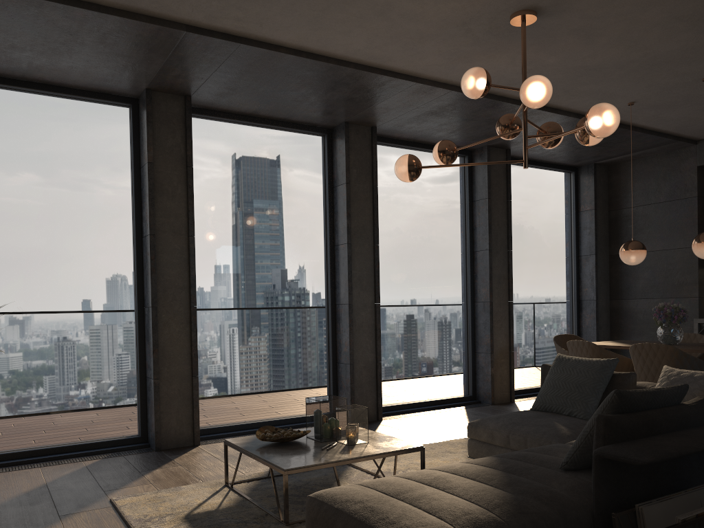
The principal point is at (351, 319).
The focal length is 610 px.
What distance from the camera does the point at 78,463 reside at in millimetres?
4720

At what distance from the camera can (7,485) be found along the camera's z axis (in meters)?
4.13

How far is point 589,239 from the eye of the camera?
26.5 feet

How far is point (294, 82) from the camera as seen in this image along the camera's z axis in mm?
4952

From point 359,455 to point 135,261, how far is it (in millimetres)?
2893

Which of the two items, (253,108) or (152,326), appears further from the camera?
(253,108)

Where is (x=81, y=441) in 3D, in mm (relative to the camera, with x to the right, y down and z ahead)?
(-2243, 1006, 5034)

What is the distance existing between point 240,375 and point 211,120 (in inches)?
93.9

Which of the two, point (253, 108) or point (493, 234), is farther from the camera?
point (493, 234)

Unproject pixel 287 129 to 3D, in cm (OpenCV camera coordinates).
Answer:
(-64, -188, 600)

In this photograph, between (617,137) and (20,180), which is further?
(617,137)

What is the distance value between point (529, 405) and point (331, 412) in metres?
3.81

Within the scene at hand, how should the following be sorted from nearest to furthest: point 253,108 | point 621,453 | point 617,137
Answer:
point 621,453
point 253,108
point 617,137

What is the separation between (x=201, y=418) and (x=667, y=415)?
4.03 metres

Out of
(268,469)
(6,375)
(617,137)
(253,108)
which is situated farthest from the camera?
(617,137)

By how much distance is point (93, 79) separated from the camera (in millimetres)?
4791

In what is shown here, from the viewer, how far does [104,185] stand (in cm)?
512

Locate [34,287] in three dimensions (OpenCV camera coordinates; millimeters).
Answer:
(-2535, -261, 4851)

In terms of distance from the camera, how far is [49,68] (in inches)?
180

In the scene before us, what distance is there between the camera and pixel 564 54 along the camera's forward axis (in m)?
4.63

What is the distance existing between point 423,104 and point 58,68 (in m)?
3.03

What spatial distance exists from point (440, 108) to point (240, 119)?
1.87 meters

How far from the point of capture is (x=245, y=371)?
5.78 meters
